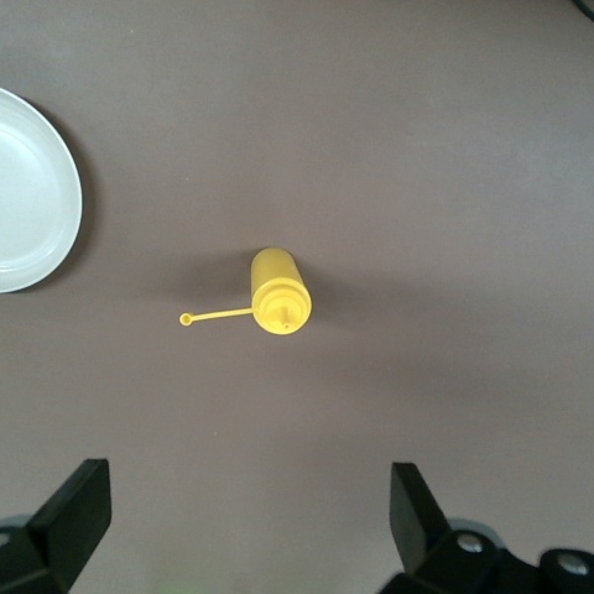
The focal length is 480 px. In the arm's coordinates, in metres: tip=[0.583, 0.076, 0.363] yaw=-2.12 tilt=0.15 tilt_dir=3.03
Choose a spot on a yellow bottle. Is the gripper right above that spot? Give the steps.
Yellow bottle: pixel (279, 308)
Going straight down, the gripper lands at: (252, 304)
Offset right in the image: about 0.020 m
Offset up in the image: about -0.001 m
Image right, in the arm's axes = (cos(yaw), sin(yaw)) = (cos(-2.12), sin(-2.12)) = (-0.522, -0.853)
Image up, in the arm's axes = (-sin(yaw), cos(yaw)) = (0.853, -0.522)
Move = offset right * image right + offset up * image up = 0.020 * (-0.522, -0.853) + (-0.001) * (0.853, -0.522) = (-0.011, -0.017) m
New position = tip + move = (0.583, 0.076) + (-0.011, -0.017) = (0.572, 0.059) m
Length of the move = sqrt((-0.011)^2 + (-0.017)^2) = 0.02025 m
Lined up (within 0.02 m)? 0.02025 >= 0.02, so no
